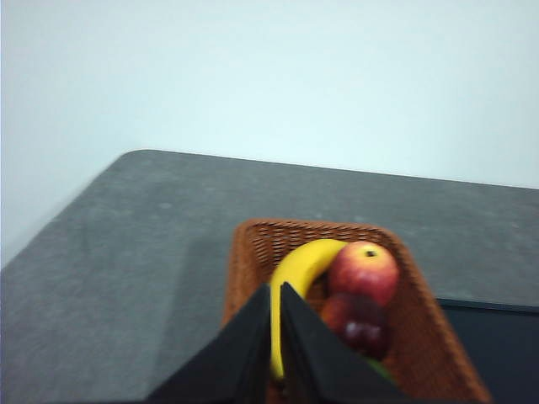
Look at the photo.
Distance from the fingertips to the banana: 283 millimeters.
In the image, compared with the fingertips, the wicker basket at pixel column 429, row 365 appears lower.
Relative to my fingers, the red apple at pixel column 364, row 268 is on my right.
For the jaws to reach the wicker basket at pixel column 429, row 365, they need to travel 128 millimeters to the right, 169 millimeters down and 148 millimeters forward.
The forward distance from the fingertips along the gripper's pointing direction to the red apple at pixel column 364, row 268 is 221 millimeters.
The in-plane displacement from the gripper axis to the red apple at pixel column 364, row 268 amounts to 85 millimeters to the right and 120 millimeters down.
